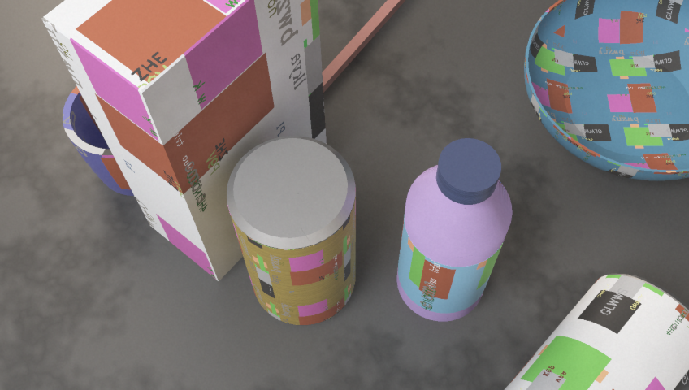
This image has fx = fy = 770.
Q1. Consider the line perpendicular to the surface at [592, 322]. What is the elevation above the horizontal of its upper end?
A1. 51°

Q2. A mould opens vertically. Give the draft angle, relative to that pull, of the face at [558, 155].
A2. 90°

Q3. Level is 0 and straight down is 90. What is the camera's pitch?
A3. 61°

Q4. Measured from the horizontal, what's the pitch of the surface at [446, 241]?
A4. 63°

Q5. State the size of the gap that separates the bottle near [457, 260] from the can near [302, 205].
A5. 0.027 metres

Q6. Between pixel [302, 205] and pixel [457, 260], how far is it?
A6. 0.086 metres

